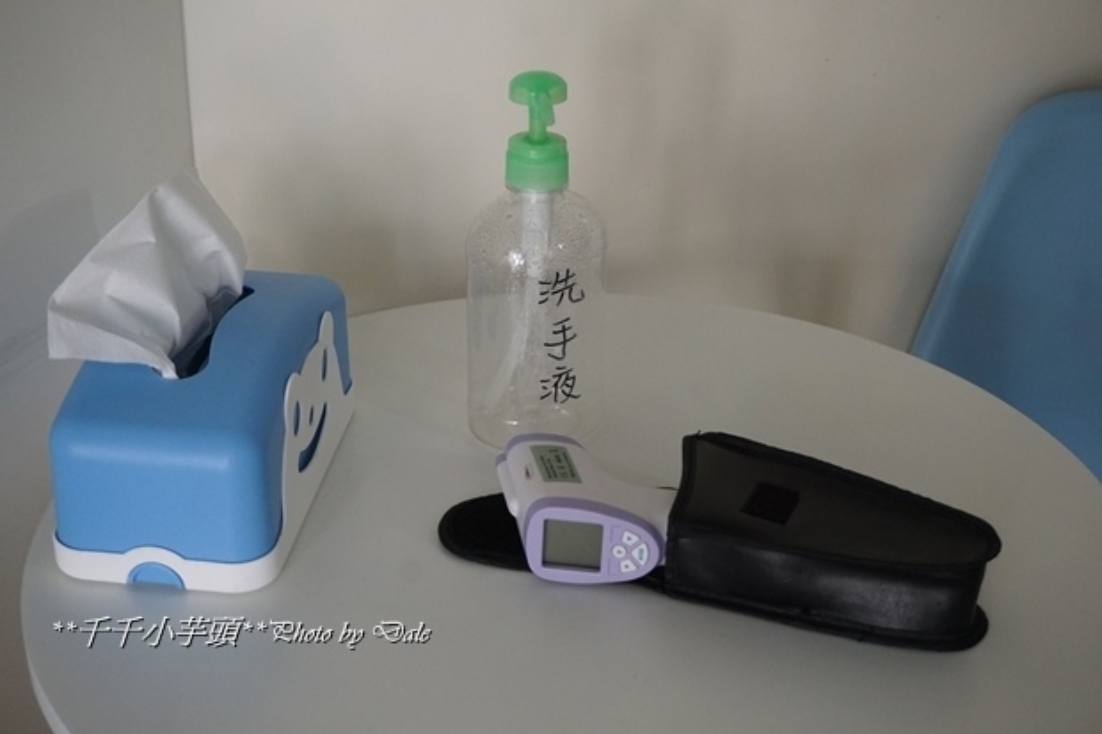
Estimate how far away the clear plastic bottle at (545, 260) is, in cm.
102.9
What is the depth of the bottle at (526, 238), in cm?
102.9
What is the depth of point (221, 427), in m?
0.945
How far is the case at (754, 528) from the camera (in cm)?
94.0
